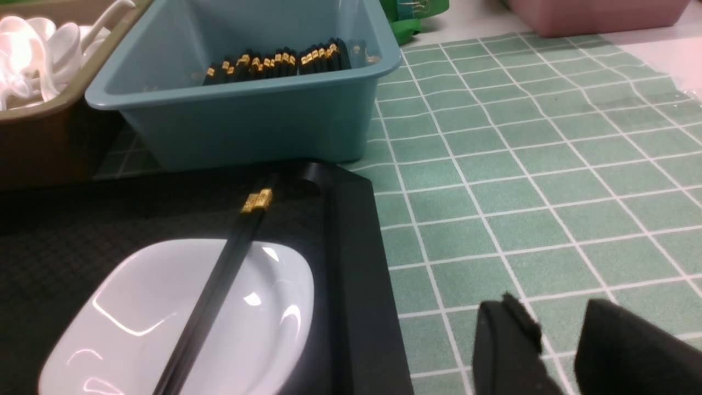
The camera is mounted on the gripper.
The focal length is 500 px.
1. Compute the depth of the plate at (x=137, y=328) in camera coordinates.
27.6 cm
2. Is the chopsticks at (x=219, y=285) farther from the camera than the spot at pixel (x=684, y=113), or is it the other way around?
the spot at pixel (x=684, y=113)
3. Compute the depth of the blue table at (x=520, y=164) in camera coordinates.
39.5 cm
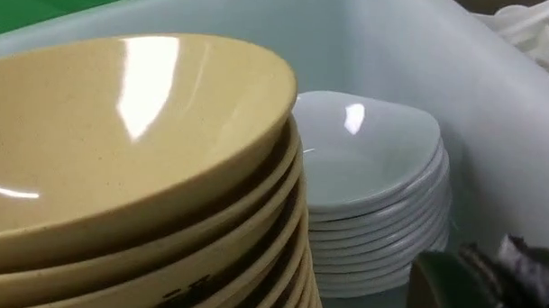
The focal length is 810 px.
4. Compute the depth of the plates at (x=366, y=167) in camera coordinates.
52.5 cm
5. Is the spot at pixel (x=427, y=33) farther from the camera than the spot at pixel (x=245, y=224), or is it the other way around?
the spot at pixel (x=427, y=33)
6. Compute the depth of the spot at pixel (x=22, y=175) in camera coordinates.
40.9 cm
